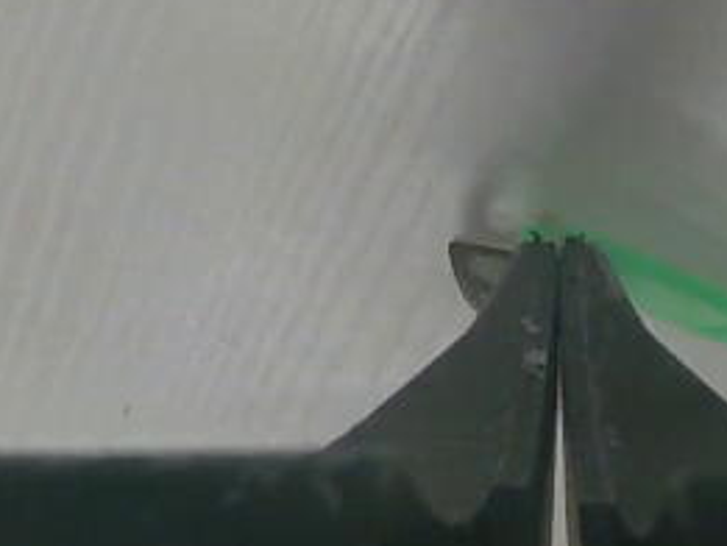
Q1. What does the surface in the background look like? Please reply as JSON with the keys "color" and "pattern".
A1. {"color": "pale grey", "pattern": "faint streaks"}

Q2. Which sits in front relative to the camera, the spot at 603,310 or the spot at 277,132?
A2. The spot at 603,310.

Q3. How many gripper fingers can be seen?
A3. There are two gripper fingers in view.

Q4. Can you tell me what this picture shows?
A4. A dark gripper with its tips close together is seen over a pale, streaky surface, with a bright green strip and a small dark-edged curved piece at its tips.

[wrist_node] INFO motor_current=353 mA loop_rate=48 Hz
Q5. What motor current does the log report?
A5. The log reports a motor current of 353 mA.

